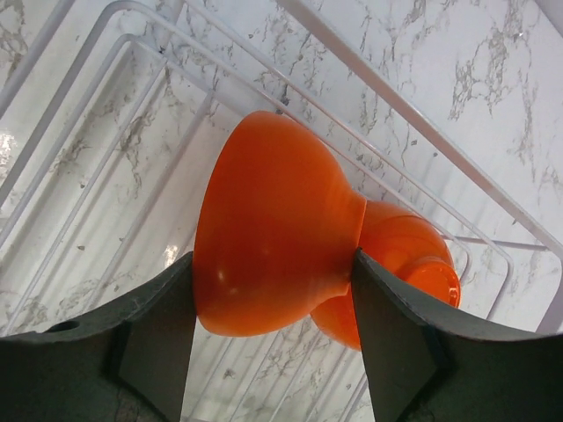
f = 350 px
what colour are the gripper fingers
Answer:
black
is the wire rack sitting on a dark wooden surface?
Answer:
No, the surface under the rack is white with grey, marble-like marks.
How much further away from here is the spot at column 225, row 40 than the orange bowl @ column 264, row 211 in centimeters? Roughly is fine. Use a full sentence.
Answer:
Relative to the camera, the spot at column 225, row 40 is deeper than the orange bowl @ column 264, row 211 by 9 centimeters.
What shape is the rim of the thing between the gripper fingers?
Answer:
The rim is rounded and curved.
